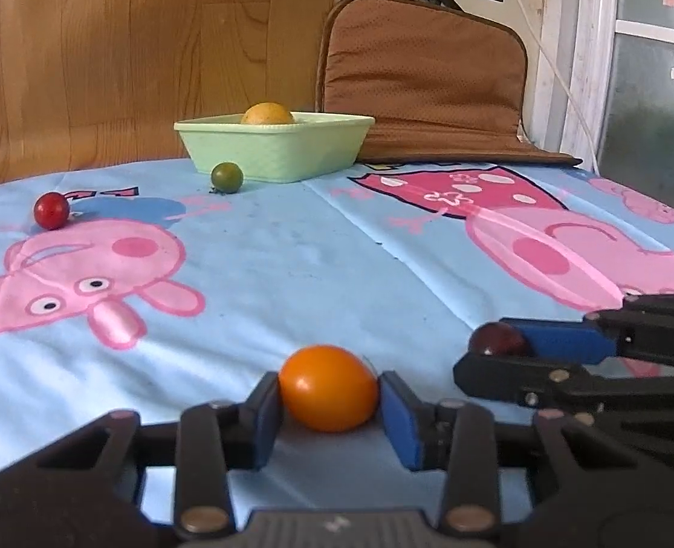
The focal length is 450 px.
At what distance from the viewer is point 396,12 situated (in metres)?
0.562

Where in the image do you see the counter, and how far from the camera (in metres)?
(302, 251), 0.274 metres

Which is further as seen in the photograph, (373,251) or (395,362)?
(373,251)

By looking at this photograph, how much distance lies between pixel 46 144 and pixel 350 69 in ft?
1.384

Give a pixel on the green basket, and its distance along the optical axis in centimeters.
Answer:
(275,149), 38.2 centimeters

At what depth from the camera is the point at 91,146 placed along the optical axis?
0.496 meters

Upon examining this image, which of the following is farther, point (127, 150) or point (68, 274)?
point (127, 150)

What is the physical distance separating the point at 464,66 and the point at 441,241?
47.4 centimetres

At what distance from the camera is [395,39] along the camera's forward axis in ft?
1.896

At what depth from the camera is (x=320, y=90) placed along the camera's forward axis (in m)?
0.587

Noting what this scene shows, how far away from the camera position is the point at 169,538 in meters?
0.053

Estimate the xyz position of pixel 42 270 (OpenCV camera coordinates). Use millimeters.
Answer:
(-182, -3, 236)

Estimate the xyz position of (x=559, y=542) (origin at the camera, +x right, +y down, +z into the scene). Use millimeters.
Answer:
(31, 37, 49)

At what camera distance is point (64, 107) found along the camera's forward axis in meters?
0.467

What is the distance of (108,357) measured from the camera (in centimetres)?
17.3

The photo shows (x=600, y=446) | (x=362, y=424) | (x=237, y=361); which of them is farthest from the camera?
(x=237, y=361)

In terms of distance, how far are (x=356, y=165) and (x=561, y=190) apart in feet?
0.749

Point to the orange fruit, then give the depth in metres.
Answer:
(329, 388), 0.137 metres

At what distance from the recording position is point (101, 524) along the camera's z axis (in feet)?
0.170

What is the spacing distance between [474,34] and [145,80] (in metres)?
0.496
